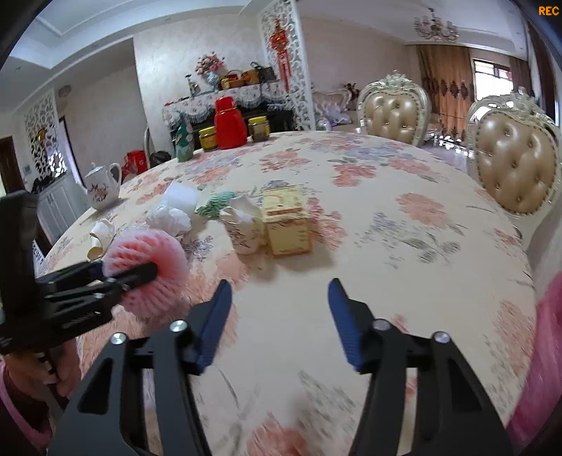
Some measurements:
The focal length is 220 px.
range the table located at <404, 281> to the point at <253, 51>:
337 cm.
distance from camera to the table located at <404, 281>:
20 cm.
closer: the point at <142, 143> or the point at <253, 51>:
The point at <253, 51>.
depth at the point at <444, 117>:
348 cm.
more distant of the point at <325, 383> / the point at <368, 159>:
The point at <368, 159>.
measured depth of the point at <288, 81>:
228 cm.
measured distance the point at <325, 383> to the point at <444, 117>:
582 cm.
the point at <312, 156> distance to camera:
60 cm.
